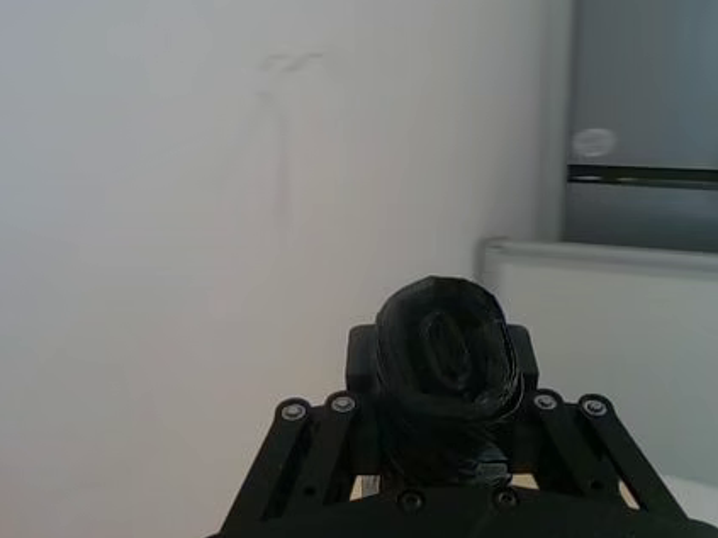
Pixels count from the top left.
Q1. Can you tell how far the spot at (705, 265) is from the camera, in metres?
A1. 0.831 metres

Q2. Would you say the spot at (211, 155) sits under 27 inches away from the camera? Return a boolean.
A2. true

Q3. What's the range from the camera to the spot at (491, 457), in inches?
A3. 6.1 inches

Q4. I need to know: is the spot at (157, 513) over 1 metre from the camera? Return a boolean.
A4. false

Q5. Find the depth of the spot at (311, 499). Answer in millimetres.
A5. 143 millimetres

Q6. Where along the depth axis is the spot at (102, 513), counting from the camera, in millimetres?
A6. 440 millimetres

